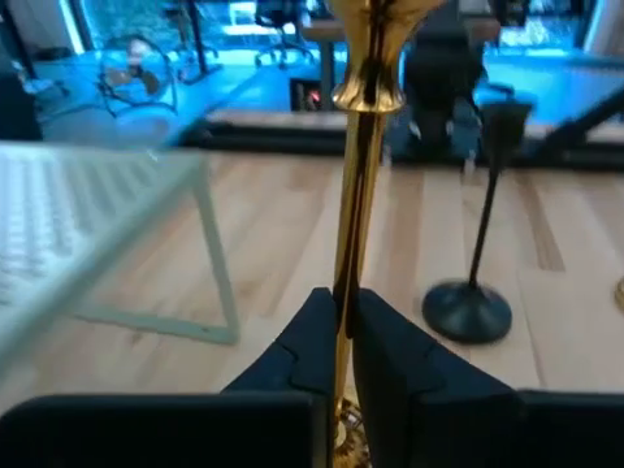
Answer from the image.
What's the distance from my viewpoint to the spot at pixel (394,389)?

0.067 m

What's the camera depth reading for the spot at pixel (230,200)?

0.539 m

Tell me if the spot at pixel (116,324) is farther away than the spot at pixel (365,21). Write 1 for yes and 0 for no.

1

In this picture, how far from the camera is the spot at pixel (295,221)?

0.488 m

